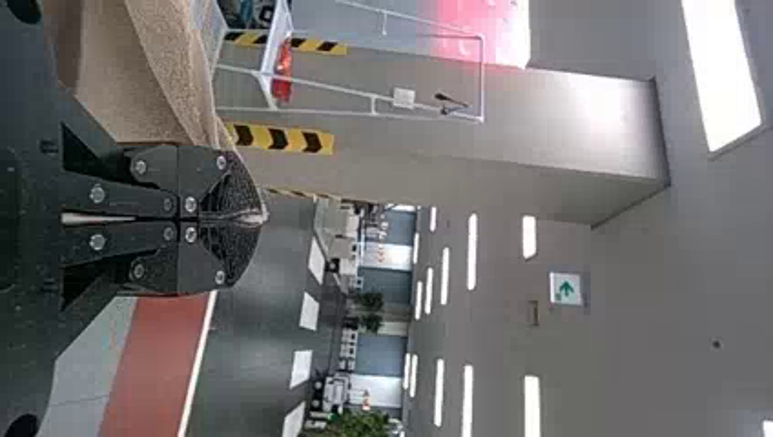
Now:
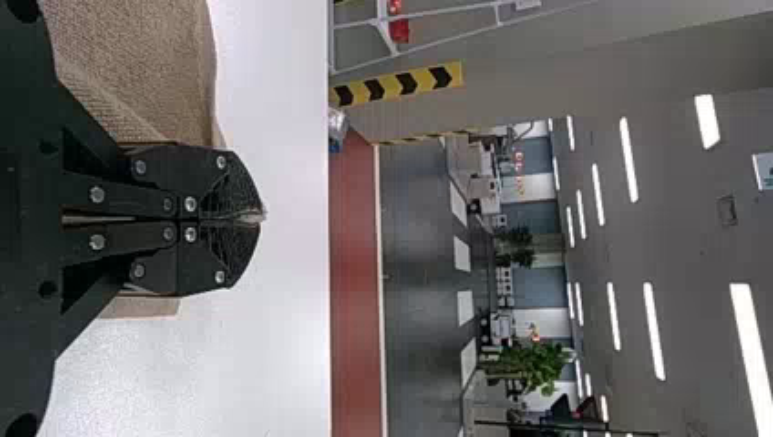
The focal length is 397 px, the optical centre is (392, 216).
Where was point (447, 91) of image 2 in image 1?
[316, 157]
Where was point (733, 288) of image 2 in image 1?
[527, 381]
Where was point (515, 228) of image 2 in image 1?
[369, 292]
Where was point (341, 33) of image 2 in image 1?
[220, 73]
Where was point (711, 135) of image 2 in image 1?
[530, 247]
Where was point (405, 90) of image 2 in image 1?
[275, 145]
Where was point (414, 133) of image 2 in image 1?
[277, 187]
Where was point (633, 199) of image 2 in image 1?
[470, 287]
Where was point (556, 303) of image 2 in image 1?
[394, 372]
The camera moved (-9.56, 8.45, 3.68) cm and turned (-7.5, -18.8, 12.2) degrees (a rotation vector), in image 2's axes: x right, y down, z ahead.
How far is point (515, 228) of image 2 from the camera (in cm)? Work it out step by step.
Match in image 1: (369, 292)
Lens distortion: small
With the camera's turn undone = (369, 292) rotated by (7.5, 18.8, -12.2) degrees = (512, 230)
Shift in x = 512 - 515 = -3 px, too small to triangulate
Estimated depth ≈ 1276.8 cm
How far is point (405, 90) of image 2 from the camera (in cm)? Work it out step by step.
Match in image 1: (275, 145)
Lens distortion: small
With the camera's turn undone = (275, 145) rotated by (7.5, 18.8, -12.2) degrees = (389, 107)
Shift in y = 107 - 90 = 17 px
Pixels from centre = 107 - 216 = -109 px
Depth = (focal length × move down - pixels from centre × move ahead) / shift = (397 × 8.45 - (-109) × 3.68) / 17 = (3354.65 - (-401.12)) / 17 = 3755.77 / 17 = 220.9 cm
